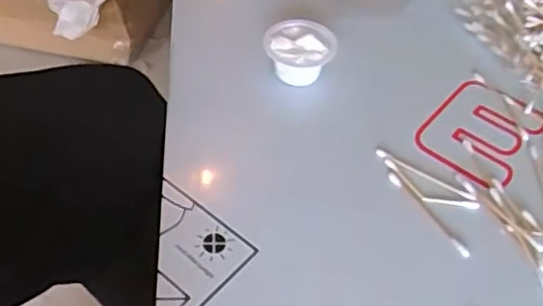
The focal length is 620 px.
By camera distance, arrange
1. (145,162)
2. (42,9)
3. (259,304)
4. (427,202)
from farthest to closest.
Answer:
(42,9) → (145,162) → (427,202) → (259,304)

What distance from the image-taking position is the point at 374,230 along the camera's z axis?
0.394m

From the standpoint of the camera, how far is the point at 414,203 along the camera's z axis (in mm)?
406

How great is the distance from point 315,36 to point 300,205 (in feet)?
0.438

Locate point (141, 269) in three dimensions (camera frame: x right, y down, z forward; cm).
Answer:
(-9.4, 8.4, 45.2)

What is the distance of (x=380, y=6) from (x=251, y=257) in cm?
27.6

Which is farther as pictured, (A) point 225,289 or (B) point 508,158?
(B) point 508,158

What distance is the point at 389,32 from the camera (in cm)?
51.9

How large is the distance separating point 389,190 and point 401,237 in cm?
3.5

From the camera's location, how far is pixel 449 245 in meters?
0.384

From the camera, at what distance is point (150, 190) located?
1.492 feet

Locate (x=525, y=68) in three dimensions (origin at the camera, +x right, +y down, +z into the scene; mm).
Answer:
(196, -65, 479)

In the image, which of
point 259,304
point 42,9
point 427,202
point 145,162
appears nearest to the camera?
point 259,304

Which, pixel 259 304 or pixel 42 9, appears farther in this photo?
pixel 42 9

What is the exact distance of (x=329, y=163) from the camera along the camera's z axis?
0.423 meters

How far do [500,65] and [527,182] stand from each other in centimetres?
11.2

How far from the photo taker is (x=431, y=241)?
0.387 m

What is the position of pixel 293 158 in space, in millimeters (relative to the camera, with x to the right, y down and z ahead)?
(15, 4, 431)

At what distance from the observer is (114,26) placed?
3.457ft

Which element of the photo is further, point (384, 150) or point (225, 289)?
point (384, 150)

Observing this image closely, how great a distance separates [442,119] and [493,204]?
0.253 ft

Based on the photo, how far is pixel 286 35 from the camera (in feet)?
1.525

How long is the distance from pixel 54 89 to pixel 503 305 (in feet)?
1.053
